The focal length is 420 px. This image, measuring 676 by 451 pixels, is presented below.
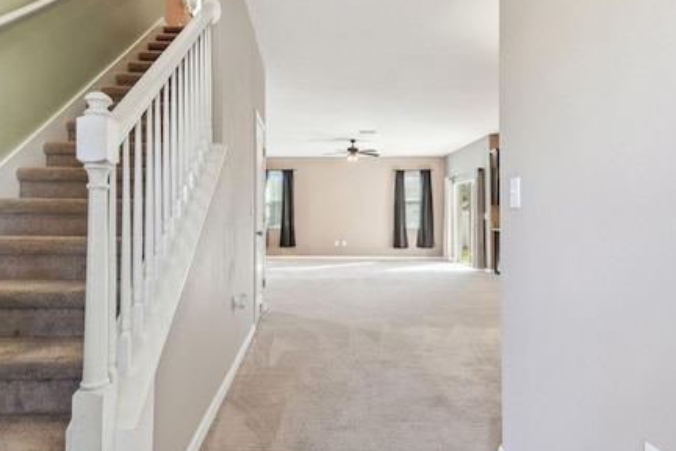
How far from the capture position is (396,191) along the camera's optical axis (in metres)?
10.4

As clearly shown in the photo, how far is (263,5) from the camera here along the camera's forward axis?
3.08 metres

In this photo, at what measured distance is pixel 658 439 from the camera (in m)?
1.01

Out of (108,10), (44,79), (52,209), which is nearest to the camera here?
(52,209)

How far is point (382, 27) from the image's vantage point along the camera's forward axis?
3488mm

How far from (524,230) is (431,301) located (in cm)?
367

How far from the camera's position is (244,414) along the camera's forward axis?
2.07 metres

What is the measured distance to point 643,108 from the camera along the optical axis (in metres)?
1.04

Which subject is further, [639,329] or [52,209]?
[52,209]

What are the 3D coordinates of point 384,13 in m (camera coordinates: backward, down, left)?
(-3.25, -1.64, -0.34)

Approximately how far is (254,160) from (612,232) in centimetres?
280

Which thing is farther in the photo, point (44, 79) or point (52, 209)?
point (44, 79)

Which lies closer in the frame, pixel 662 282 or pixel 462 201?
pixel 662 282

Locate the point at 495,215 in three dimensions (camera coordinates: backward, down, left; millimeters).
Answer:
(-7886, -186, -2858)

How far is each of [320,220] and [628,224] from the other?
9459mm

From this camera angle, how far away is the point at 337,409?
85.1 inches

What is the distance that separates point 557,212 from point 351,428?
133 cm

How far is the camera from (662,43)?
0.99 metres

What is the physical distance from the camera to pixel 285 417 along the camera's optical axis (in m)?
2.06

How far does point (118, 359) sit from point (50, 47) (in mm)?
2156

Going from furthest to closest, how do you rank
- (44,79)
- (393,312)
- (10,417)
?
(393,312), (44,79), (10,417)

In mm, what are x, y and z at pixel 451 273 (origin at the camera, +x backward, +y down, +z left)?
(-7788, 877, -2042)

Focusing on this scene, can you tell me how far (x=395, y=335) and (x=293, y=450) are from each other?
6.32ft
